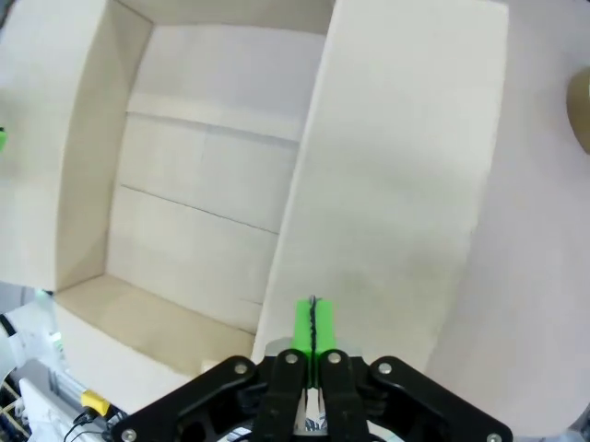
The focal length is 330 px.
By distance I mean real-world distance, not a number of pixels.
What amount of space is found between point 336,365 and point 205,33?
37.8 centimetres

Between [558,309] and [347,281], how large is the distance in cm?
28.4

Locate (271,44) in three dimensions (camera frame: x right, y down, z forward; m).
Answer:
(-0.025, -0.199, 0.317)

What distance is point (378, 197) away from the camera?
0.709 ft

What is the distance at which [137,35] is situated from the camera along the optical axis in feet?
1.059

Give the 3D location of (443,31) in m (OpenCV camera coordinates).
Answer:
(0.099, -0.131, 0.176)

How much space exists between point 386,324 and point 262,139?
221mm

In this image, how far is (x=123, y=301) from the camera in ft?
1.153

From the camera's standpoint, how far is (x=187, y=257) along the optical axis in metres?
0.370

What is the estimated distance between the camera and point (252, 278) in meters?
0.355

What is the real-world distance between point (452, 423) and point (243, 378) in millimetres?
62

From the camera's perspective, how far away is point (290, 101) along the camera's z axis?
32.2cm

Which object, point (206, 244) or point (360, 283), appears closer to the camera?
point (360, 283)

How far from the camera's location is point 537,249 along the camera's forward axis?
0.288 metres

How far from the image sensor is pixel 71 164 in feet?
0.967

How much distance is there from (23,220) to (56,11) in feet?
0.777

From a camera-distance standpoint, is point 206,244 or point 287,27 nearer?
point 287,27

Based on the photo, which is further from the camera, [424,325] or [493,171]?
[493,171]

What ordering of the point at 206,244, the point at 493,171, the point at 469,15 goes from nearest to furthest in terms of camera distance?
1. the point at 469,15
2. the point at 493,171
3. the point at 206,244

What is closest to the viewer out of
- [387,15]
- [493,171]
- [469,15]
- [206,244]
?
[469,15]

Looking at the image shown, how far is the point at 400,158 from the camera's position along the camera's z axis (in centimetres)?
20.7

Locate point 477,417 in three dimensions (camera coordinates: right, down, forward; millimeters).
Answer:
(49, 51, 69)

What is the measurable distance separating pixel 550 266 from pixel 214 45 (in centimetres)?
45.7
